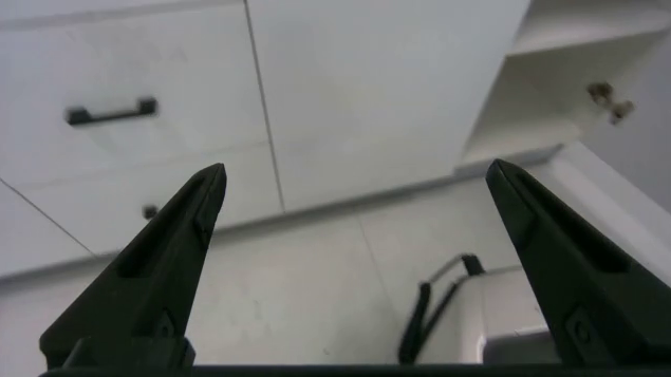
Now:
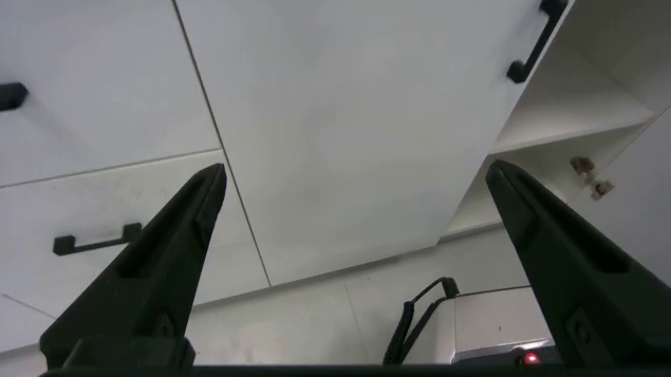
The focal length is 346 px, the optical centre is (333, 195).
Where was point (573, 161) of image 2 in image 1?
[590, 88]
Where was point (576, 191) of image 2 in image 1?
[592, 118]
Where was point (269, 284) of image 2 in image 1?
[283, 210]
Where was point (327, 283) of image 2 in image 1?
[340, 220]
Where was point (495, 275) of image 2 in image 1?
hidden
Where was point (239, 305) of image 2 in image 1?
[251, 241]
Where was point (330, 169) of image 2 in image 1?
[349, 44]
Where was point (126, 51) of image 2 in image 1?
out of view
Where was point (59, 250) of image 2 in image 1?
[73, 121]
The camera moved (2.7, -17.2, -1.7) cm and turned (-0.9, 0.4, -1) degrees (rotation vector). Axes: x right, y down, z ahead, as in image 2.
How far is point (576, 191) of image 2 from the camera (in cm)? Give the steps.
In image 1: (592, 118)
Lens distortion: small
With the camera's turn undone = (592, 118) rotated by (0.9, -0.4, 1) degrees = (590, 117)
Disparity in y = 117 - 191 = -74 px
Pixels from centre = 117 - 195 = -78 px
Depth = (focal length * move down - pixels from centre * move ahead) / disparity = (346 * (-17.2) - (-78) * (-1.7)) / (-74) = (-5951.2 - 132.6) / (-74) = -6083.8 / (-74) = 82.2 cm
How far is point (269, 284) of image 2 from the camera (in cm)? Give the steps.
In image 1: (283, 210)
Lens distortion: small
With the camera's turn undone = (283, 210) rotated by (0.9, -0.4, 1) degrees = (280, 204)
Disparity in y = 204 - 284 = -80 px
Pixels from centre = 204 - 195 = 9 px
Depth = (focal length * move down - pixels from centre * move ahead) / disparity = (346 * (-17.2) - 9 * (-1.7)) / (-80) = (-5951.2 - (-15.3)) / (-80) = -5935.9 / (-80) = 74.2 cm
